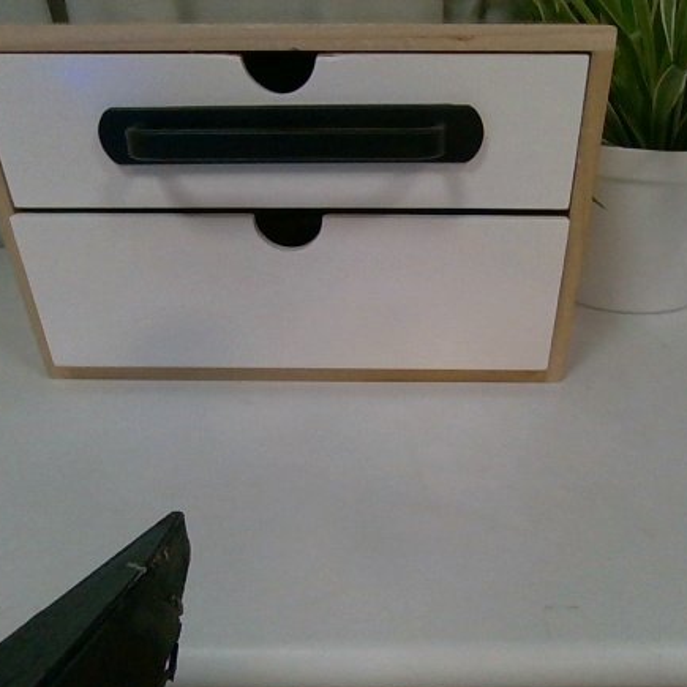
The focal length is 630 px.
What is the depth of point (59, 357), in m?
0.413
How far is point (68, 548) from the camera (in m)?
0.298
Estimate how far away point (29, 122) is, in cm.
33.5
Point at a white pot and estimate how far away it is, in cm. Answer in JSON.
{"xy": [662, 213], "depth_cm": 46.4}
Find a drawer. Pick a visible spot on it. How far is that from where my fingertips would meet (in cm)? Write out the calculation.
Where the fingertips would meet: pixel (430, 528), depth ≈ 10.0 cm
Drawer: pixel (157, 291), depth ≈ 38.5 cm
Ahead = object depth - fingertip depth = 38.5 - 10.0 = 28.5 cm
Right of the fingertips ≈ -14.5 cm
Down from the fingertips ≈ -8.1 cm
Straight-line distance = √(ahead² + right² + down²) = √(28.5² + (-14.5)² + (-8.1)²) = 33.0 cm
